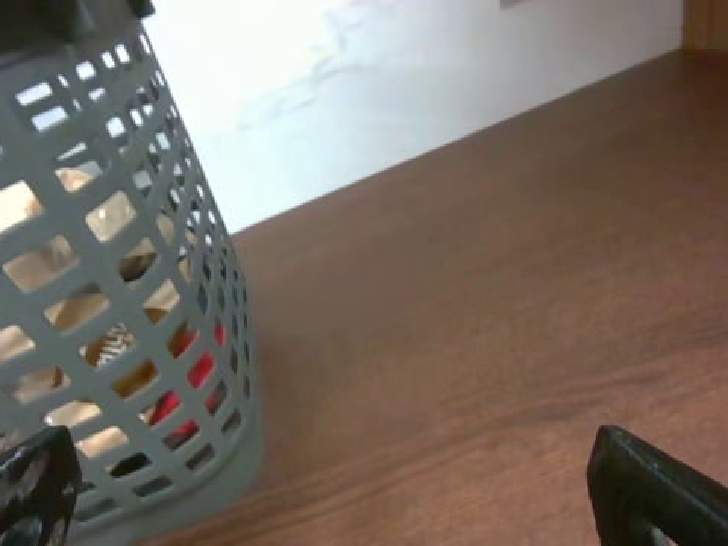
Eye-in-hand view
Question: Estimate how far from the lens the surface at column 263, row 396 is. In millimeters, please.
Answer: 364 millimeters, roughly.

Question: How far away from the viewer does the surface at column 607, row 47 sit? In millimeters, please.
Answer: It's 625 millimeters away.

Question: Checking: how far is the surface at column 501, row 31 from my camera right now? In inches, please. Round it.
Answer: I'd estimate 23 inches.

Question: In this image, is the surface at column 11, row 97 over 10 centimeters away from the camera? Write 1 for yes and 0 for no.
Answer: 1

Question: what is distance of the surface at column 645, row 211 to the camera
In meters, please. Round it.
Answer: Depth: 0.40 meters.

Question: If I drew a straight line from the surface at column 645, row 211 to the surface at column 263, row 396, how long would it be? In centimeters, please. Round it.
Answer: Around 33 centimeters.

